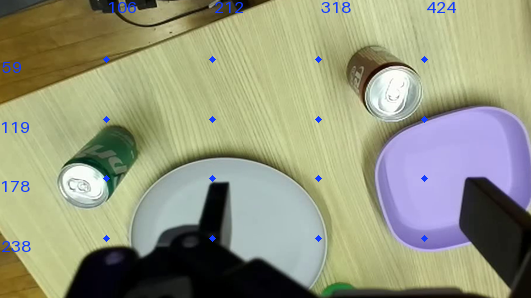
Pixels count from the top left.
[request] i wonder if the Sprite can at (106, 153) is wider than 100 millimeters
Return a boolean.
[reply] false
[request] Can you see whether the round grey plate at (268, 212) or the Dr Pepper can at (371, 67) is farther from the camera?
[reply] round grey plate
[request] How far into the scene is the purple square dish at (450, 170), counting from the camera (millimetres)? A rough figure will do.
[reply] 546
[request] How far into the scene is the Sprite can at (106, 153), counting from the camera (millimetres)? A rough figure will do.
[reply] 476
